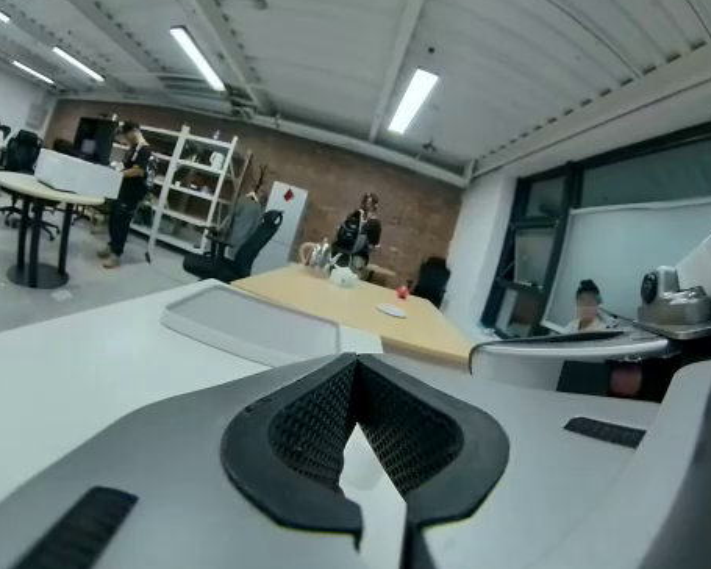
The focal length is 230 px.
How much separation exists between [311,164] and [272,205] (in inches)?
43.31

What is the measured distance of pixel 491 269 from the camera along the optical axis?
9.898 feet

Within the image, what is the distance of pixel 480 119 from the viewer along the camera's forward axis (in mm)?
2205

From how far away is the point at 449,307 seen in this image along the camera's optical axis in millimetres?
3644

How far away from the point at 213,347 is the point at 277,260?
3065 mm

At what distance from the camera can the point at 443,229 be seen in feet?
12.994

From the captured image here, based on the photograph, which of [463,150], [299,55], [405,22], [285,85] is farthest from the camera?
[463,150]

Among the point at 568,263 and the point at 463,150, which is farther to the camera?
the point at 463,150

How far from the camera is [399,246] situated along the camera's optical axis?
13.046 ft

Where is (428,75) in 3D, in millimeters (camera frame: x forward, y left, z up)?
(1407, -614, 1657)

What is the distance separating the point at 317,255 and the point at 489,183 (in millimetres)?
3089

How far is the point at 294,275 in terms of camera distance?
49.66 inches

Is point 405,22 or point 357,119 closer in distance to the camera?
point 405,22

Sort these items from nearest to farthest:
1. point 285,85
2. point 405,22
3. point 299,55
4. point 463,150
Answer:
1. point 405,22
2. point 299,55
3. point 285,85
4. point 463,150

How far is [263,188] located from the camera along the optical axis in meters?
3.612

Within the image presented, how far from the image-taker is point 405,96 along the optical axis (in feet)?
5.795

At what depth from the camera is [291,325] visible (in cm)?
60.6

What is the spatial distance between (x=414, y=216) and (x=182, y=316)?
3.913 m

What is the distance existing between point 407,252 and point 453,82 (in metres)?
2.698

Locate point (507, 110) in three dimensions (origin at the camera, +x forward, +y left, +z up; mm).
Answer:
(1856, -1676, 1804)

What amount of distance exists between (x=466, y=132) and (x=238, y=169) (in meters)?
3.660

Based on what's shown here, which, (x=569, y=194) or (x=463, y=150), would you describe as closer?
(x=569, y=194)

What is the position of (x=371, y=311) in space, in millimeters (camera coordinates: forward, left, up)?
(1060, -69, -122)
